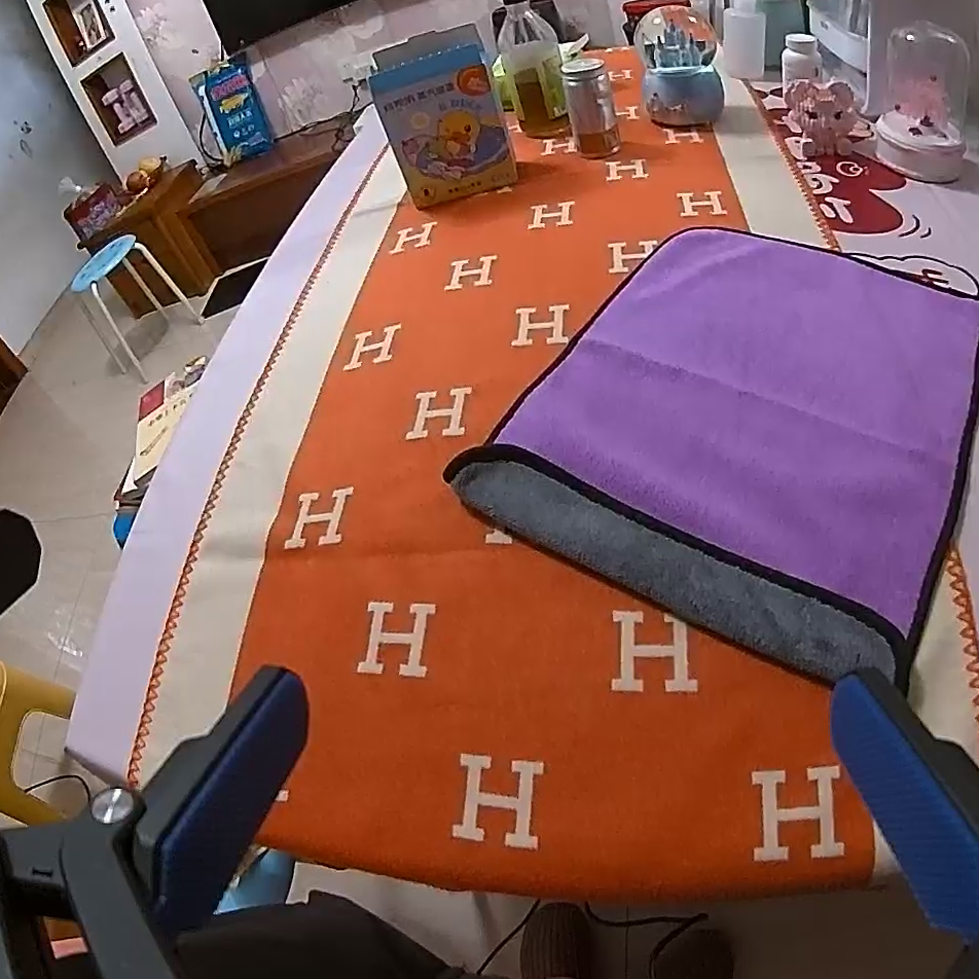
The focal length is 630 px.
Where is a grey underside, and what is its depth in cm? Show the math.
Location: (695, 586)
Edge pixels: (660, 606), (688, 544)
Size in the image = sqrt((688 - 660)**2 + (606 - 544)**2) = 68 px
Actual size ~ 3.9 cm
Depth = focal length * actual size / size in the image = 630 * 3.9 / 68 = 36.1 cm
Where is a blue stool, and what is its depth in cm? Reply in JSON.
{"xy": [117, 252], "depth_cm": 174.0}
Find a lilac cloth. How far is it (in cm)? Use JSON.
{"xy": [774, 405], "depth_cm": 39.8}
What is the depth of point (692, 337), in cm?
44.7
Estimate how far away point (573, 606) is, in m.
0.350
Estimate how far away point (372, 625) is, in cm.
36.6
